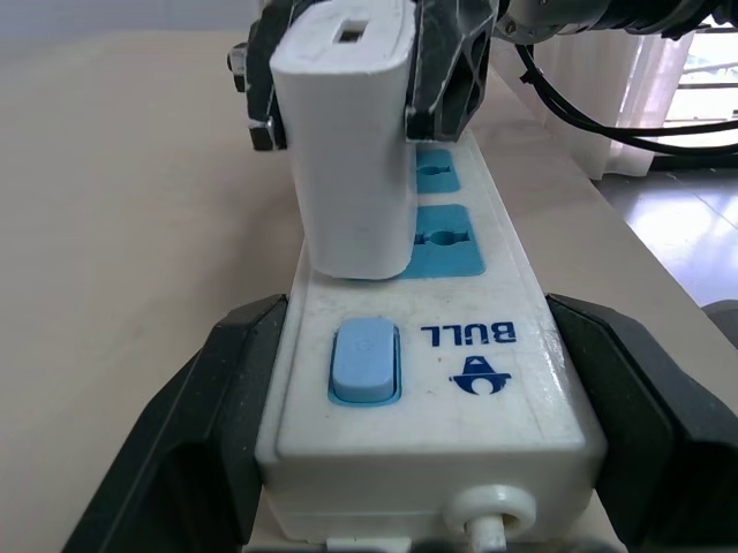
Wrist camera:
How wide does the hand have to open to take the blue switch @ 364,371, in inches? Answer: 0.5 in
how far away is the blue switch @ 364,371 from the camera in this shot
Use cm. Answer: 7.8 cm
